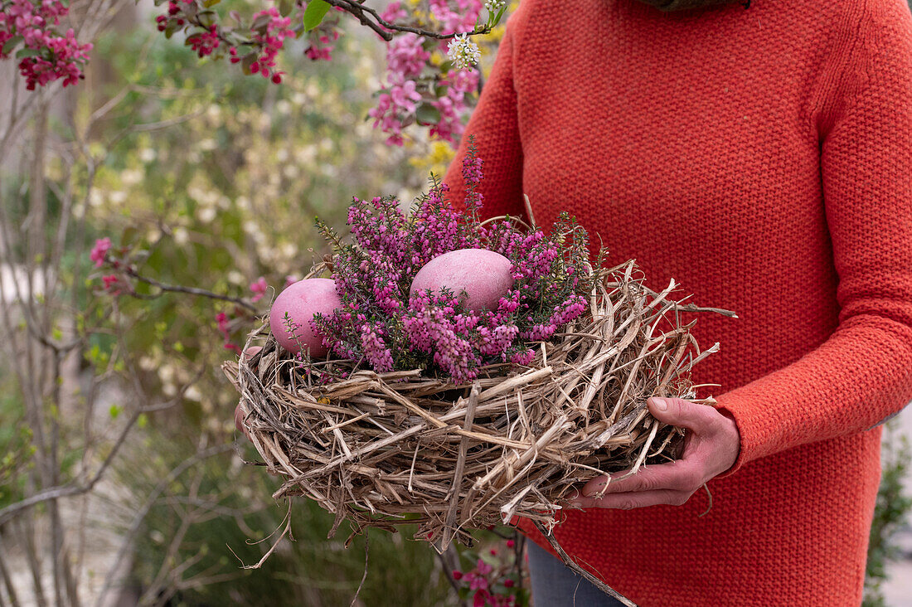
- Could you tell me the width of the pink egg at (468, 277)? (Unit: centimetres) Digits only.
= 5.2
- Length of the pink egg at (468, 277) (longest side)? (Unit: centimetres) Digits only.
= 8.7
- Could you estimate how far the pink egg at (468, 277) is from the camera? (Unit: centimetres) Digits only.
= 100.8
